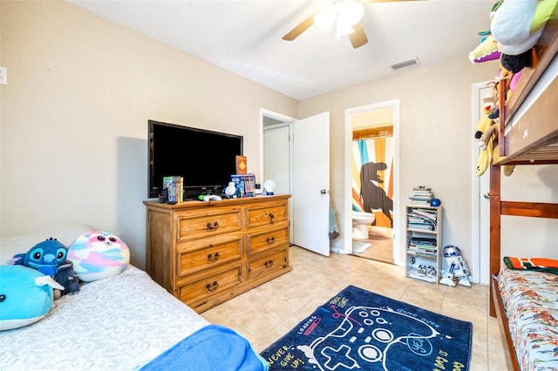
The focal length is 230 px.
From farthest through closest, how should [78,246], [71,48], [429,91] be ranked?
1. [429,91]
2. [71,48]
3. [78,246]

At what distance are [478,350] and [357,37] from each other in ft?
7.66

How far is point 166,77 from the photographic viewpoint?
7.54ft

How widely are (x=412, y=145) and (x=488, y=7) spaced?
1435 mm

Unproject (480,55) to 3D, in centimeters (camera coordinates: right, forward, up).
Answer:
(102, 117, 66)

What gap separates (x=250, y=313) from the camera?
6.32 feet

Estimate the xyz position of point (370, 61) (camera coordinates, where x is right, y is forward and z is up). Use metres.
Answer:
(1.03, 2.64, 1.41)

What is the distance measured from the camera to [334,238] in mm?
3467

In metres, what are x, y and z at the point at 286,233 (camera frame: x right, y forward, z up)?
(0.09, 2.79, -0.58)

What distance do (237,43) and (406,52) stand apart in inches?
69.5

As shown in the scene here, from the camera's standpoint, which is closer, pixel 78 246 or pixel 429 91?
pixel 78 246

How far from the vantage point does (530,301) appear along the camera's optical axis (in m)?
1.21

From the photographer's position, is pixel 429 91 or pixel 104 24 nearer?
pixel 104 24

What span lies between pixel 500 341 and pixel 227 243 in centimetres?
214

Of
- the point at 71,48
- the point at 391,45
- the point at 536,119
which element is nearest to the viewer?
the point at 536,119

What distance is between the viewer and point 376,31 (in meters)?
2.09

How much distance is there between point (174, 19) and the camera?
195 centimetres

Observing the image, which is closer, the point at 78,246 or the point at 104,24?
the point at 78,246

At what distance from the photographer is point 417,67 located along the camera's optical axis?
110 inches

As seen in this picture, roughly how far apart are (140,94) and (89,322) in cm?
189

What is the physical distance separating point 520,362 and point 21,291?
2.09 m

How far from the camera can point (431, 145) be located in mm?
2807

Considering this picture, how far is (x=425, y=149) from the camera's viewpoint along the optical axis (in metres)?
2.84
